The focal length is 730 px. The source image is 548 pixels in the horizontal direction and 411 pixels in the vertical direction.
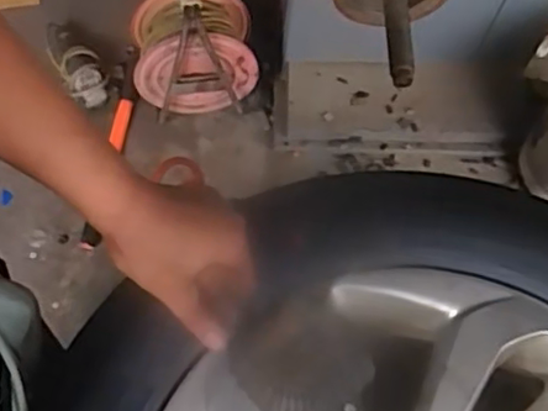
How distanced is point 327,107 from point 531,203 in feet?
3.418

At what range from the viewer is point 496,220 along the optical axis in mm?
647

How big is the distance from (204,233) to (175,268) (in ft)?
0.111

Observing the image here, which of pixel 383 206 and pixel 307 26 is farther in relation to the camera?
pixel 307 26

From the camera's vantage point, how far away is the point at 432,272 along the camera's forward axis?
637mm

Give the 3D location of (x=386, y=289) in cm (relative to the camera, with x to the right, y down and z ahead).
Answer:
(9.6, 7.2, 63.3)

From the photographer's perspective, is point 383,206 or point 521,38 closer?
point 383,206

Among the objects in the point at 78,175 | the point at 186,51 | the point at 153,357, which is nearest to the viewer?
the point at 78,175

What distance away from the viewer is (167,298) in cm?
53.5

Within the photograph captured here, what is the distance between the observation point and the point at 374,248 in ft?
2.101

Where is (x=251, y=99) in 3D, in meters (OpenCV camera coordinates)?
(-0.055, -0.251, 1.716)

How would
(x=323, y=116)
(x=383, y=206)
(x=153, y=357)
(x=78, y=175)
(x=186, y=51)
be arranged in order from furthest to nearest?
(x=323, y=116) → (x=186, y=51) → (x=383, y=206) → (x=153, y=357) → (x=78, y=175)

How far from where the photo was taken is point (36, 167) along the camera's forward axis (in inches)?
19.76

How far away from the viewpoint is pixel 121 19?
1751 mm

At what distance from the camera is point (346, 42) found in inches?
64.00

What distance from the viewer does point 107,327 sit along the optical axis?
0.605 meters

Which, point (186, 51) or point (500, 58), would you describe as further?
point (500, 58)

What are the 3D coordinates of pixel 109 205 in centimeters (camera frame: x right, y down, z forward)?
(-12.0, 0.0, 52.0)

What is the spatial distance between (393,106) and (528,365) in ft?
3.569

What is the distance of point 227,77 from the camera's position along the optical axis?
61.45 inches

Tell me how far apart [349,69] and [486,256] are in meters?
1.091

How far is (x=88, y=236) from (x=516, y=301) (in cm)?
111.9

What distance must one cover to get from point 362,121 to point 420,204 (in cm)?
105.5
